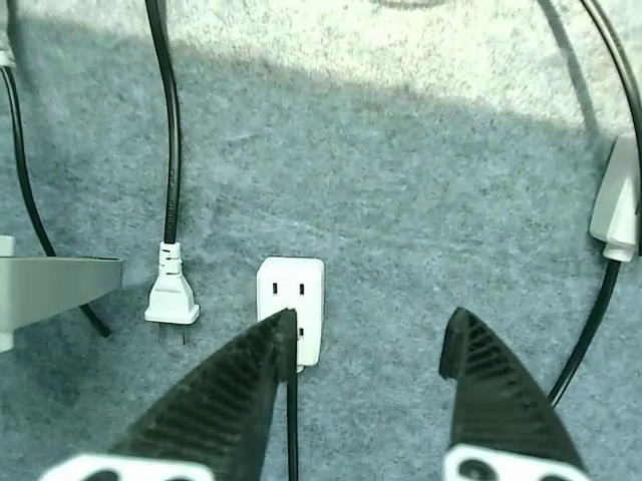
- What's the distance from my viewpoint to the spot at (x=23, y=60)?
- 20.9 cm
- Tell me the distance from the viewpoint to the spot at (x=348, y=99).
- 21.0 cm
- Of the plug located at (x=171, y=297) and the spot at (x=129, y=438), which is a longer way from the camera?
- The plug located at (x=171, y=297)
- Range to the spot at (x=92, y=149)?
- 21.6 cm
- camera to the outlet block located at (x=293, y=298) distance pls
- 20.5 cm
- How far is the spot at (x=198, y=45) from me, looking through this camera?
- 20.7 cm
